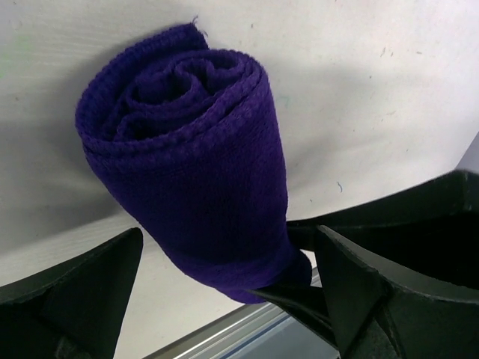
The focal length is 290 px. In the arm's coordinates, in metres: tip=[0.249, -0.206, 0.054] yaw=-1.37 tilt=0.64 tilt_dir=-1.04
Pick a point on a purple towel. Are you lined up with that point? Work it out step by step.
Purple towel: pixel (188, 168)
Going straight down, the gripper lands at: (228, 230)
Gap right in the image: about -0.024 m
Gap up in the image: about 0.057 m
Image right, in the arm's axes = (cos(yaw), sin(yaw)) = (cos(-1.37), sin(-1.37)) = (0.199, -0.980)
Image up, in the arm's axes = (-sin(yaw), cos(yaw)) = (0.980, 0.199)
Move = gap right * image right + gap up * image up = -0.024 * (0.199, -0.980) + 0.057 * (0.980, 0.199) = (0.051, 0.035) m
Target = tip + move = (0.249, -0.206) + (0.051, 0.035) = (0.300, -0.171) m
Length of the move = sqrt(0.051^2 + 0.035^2) = 0.062 m
Lined up (within 0.02 m)? 0.062 >= 0.02, so no
